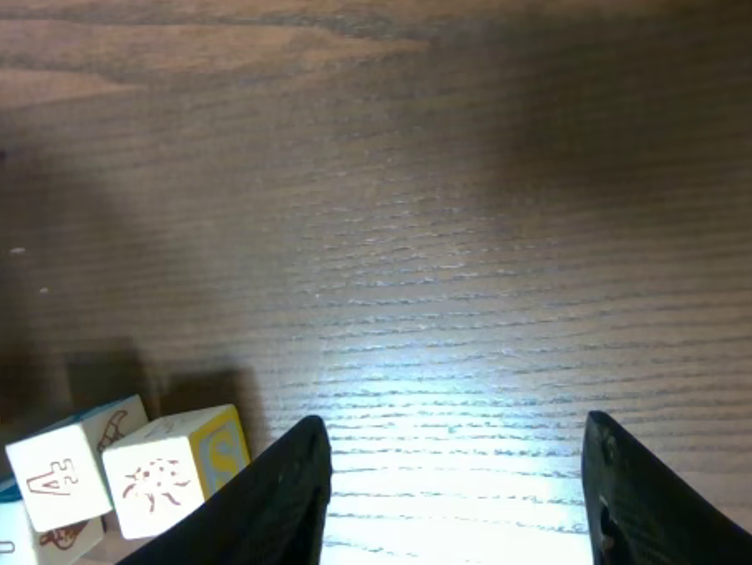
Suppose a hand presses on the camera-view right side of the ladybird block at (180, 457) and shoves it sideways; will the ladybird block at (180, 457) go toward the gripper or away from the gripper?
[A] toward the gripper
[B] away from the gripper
B
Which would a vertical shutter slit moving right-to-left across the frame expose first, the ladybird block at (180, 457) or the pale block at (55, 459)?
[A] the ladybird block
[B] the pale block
A
